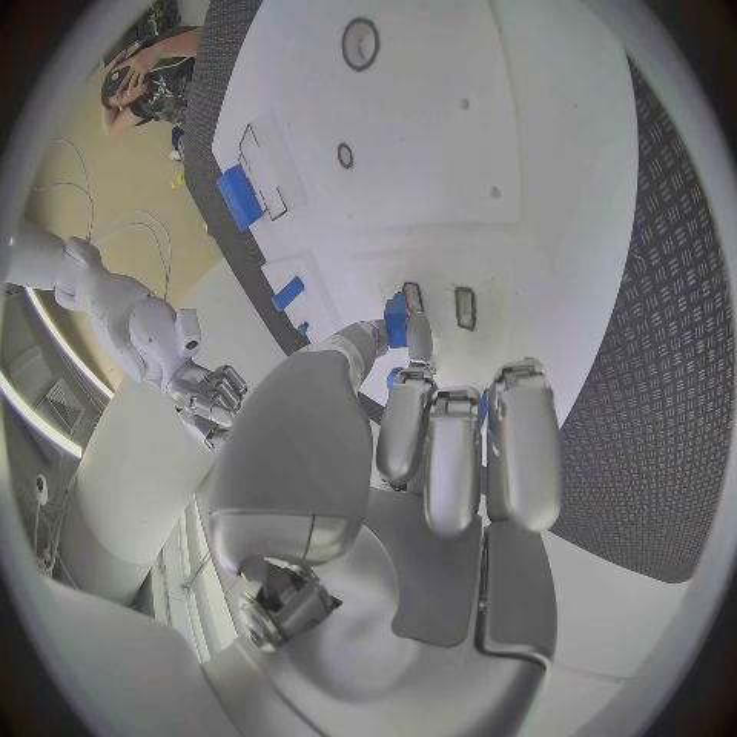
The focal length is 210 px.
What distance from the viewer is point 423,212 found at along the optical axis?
90mm

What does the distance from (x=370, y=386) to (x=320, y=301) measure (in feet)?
0.459

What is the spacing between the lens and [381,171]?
8.8 cm

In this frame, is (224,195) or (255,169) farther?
(224,195)

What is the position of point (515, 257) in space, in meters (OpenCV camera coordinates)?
(0.065, -0.042, 0.076)

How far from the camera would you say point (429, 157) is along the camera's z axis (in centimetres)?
7.0

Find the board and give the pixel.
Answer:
(508, 138)

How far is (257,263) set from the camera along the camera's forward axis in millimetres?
337

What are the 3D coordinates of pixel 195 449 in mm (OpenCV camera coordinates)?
(-1197, 423, 1079)

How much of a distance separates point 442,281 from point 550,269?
5.7 cm

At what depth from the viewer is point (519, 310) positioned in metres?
0.090

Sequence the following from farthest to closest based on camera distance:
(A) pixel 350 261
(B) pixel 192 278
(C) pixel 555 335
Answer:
(B) pixel 192 278 → (A) pixel 350 261 → (C) pixel 555 335

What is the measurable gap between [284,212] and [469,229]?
135mm

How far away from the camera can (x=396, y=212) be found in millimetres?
99

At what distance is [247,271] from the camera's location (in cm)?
41.0

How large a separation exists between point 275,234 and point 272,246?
3.0 cm

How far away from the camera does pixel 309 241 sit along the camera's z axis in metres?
0.178

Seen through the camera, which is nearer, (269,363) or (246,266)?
(246,266)
